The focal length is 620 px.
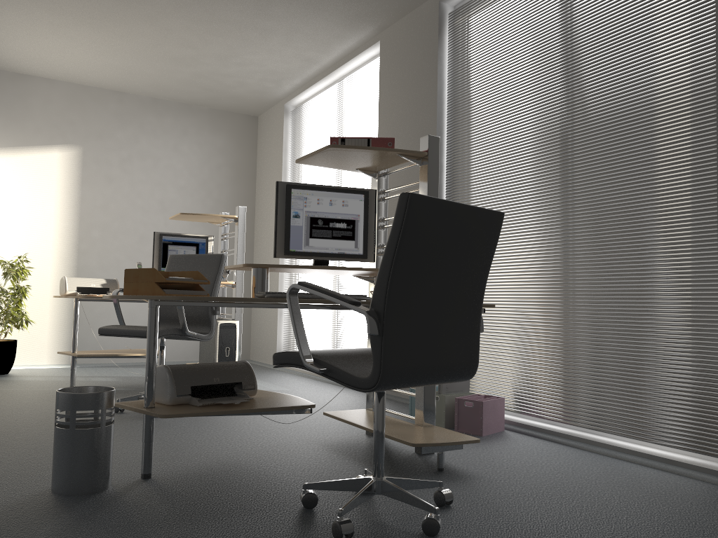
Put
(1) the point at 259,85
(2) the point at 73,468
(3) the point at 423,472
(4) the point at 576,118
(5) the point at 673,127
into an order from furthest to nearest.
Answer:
(1) the point at 259,85, (4) the point at 576,118, (5) the point at 673,127, (3) the point at 423,472, (2) the point at 73,468

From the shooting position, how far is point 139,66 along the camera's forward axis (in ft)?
19.9

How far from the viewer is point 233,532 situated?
6.31 feet

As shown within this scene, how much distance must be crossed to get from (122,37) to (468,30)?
305cm

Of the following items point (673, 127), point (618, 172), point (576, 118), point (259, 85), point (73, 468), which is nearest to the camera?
point (73, 468)

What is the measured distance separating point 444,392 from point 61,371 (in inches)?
162

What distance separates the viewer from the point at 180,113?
7.14 m

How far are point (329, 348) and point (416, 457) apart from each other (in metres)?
2.96

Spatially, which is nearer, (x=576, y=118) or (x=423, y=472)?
(x=423, y=472)

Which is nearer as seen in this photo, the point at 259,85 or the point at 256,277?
the point at 256,277

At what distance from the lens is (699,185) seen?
2.82 metres

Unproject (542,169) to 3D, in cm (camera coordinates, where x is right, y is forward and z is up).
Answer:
(108, 365, 59)

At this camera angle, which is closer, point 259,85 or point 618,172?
point 618,172

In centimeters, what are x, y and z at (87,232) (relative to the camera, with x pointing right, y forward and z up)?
(-287, 659, 39)

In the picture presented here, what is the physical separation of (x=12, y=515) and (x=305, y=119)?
5182 mm

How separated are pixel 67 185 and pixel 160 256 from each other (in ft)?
6.24

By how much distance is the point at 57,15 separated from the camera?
5.01 metres

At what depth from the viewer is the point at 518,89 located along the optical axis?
385cm

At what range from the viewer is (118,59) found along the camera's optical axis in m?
5.92

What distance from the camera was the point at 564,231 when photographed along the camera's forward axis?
3482 millimetres

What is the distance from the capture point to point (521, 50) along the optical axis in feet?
12.6

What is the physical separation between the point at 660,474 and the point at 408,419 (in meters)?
1.55

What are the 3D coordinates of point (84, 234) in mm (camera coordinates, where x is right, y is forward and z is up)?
(-2904, 6577, 367)
